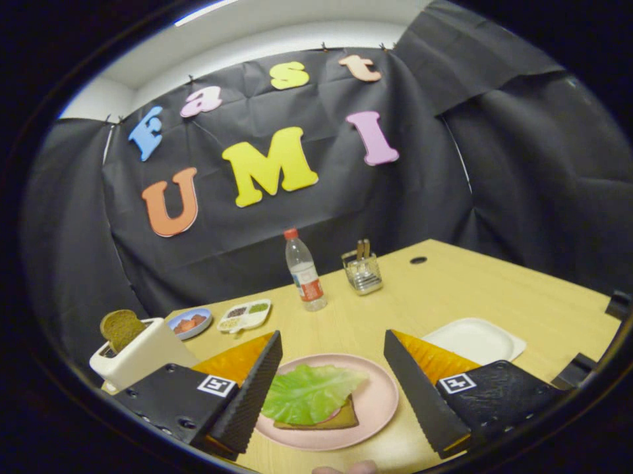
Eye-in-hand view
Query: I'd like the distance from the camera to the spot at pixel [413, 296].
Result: Approximately 43.6 cm
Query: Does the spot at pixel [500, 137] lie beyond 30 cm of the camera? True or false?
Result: True
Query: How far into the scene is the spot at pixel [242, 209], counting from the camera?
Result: Approximately 85.0 cm
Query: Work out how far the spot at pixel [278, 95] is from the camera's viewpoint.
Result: Approximately 79.3 cm
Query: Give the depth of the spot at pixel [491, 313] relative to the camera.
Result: Approximately 25.5 cm
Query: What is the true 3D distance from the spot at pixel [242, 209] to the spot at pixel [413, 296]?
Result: Approximately 73.4 cm
